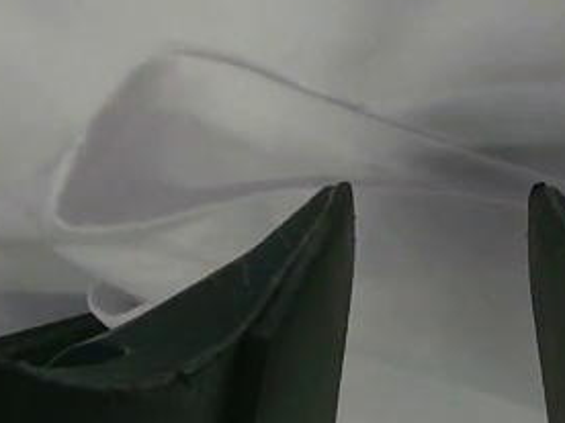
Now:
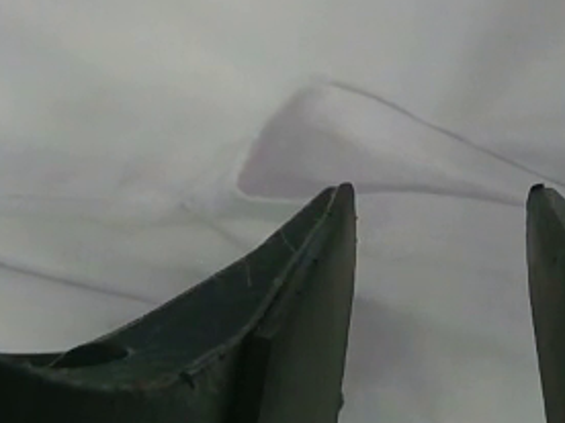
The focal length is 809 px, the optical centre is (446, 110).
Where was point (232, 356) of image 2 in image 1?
on the gripper
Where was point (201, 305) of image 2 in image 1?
on the gripper
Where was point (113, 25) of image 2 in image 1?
out of view
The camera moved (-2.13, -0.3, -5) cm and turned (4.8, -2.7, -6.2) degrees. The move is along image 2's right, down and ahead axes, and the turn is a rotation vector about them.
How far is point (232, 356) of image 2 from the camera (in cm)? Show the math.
In image 1: it moves with the camera, so can't triangulate
Depth by eye: about 7.4 cm
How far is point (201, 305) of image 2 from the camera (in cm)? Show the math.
In image 1: it moves with the camera, so can't triangulate
Depth by eye: about 9.0 cm
